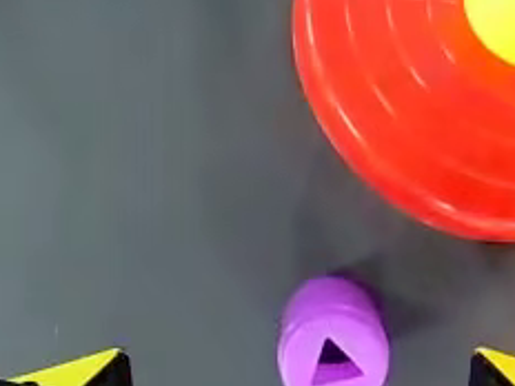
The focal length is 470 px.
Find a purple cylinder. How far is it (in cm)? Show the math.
Pixel: (331, 353)
Edges: (278, 346), (387, 346)
Size in pixels = 387 − 278 = 109 px
Physical size ≈ 2.9 cm
Depth = focal length × physical size ÷ size in pixels = 470 × 2.9 ÷ 109 = 12.5 cm
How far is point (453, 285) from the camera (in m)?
0.17
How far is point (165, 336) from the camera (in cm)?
17.9
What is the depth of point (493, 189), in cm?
15.3
